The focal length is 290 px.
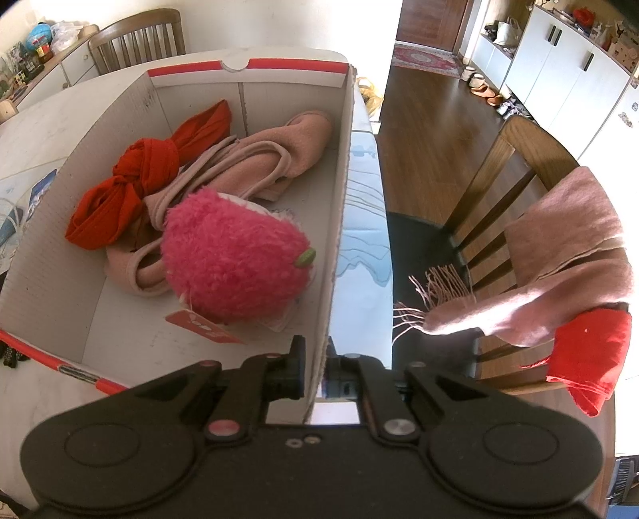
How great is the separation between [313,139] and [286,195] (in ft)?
0.194

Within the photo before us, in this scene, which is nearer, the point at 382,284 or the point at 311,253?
the point at 311,253

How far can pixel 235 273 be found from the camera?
150 millimetres

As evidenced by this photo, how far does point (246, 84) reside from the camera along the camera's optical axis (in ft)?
0.776

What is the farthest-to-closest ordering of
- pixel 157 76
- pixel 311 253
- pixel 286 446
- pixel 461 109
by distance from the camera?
pixel 461 109 > pixel 157 76 > pixel 311 253 > pixel 286 446

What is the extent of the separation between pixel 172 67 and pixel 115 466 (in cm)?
31.4

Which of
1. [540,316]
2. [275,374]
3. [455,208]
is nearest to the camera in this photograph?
[275,374]

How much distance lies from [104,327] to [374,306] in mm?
232

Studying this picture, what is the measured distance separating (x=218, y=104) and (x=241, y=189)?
10.5 cm

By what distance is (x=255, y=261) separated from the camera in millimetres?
156

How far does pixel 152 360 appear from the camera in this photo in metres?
0.201

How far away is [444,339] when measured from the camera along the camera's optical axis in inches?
21.28

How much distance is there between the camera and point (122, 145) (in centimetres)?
22.0

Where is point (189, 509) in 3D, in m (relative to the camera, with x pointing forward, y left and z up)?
(0.034, 0.020, -0.038)

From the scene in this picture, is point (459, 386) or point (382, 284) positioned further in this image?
point (382, 284)

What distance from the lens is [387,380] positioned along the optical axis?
78mm

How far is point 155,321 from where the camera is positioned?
0.706 ft

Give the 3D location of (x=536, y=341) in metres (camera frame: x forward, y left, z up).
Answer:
(0.350, -0.339, -0.102)

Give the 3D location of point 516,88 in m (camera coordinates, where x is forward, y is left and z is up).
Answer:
(1.504, -1.517, 1.378)

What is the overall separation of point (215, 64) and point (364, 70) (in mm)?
1150

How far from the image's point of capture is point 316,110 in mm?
256

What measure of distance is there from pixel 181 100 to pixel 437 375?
325mm

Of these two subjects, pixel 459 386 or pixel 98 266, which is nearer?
pixel 459 386
